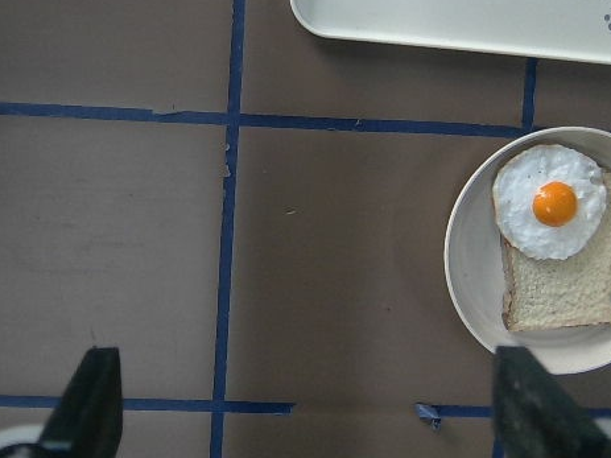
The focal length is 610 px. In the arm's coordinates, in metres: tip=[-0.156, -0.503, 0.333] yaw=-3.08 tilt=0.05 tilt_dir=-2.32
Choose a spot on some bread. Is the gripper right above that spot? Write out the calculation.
Bread: pixel (550, 293)
Going straight down, the gripper lands at: (253, 185)
Gap right in the picture ≈ 0.239 m
Gap up in the picture ≈ -0.089 m
Picture right, in the arm's axes = (cos(yaw), sin(yaw)) = (cos(-3.08), sin(-3.08)) = (-0.998, -0.062)
Picture up, in the arm's axes = (-sin(yaw), cos(yaw)) = (0.062, -0.998)
Move = gap right · picture right + gap up · picture up = 0.239 · (-0.998, -0.062) + (-0.089) · (0.062, -0.998) = (-0.244, 0.074) m
Target = tip + move = (-0.156, -0.503) + (-0.244, 0.074) = (-0.400, -0.429) m
Length of the move = √((-0.244)² + 0.074²) = 0.255 m
Lined up (within 0.02 m)? 0.255 ≥ 0.02, so no
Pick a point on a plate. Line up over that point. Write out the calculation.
Plate: pixel (581, 349)
Going straight down, the gripper lands at: (253, 185)
Gap right in the picture ≈ 0.268 m
Gap up in the picture ≈ -0.138 m
Picture right, in the arm's axes = (cos(yaw), sin(yaw)) = (cos(-3.08), sin(-3.08)) = (-0.998, -0.062)
Picture up, in the arm's axes = (-sin(yaw), cos(yaw)) = (0.062, -0.998)
Move = gap right · picture right + gap up · picture up = 0.268 · (-0.998, -0.062) + (-0.138) · (0.062, -0.998) = (-0.276, 0.121) m
Target = tip + move = (-0.156, -0.503) + (-0.276, 0.121) = (-0.432, -0.382) m
Length of the move = √((-0.276)² + 0.121²) = 0.301 m
Already lined up (within 0.02 m)? 0.301 ≥ 0.02, so no
